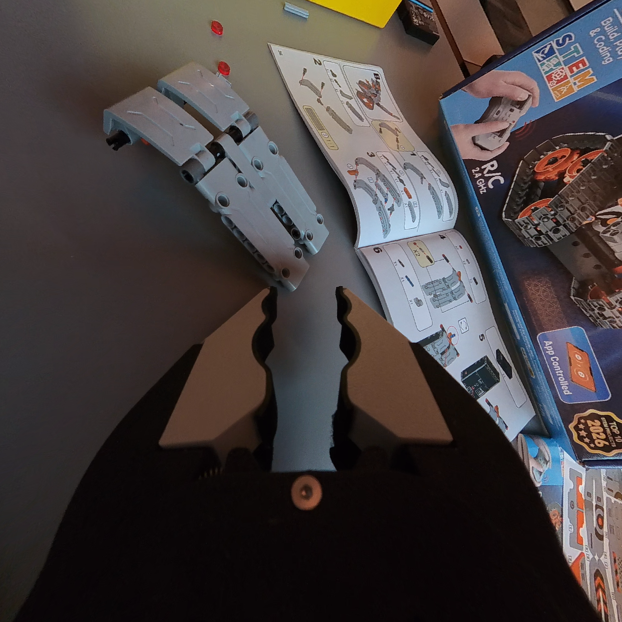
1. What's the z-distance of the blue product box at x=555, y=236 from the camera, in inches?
7.6 in
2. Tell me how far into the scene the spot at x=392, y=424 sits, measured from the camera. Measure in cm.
6.7 cm
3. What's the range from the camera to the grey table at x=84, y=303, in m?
0.115 m
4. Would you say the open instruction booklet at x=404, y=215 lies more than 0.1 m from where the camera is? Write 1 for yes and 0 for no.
1
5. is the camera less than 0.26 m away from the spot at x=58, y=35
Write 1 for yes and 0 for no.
1
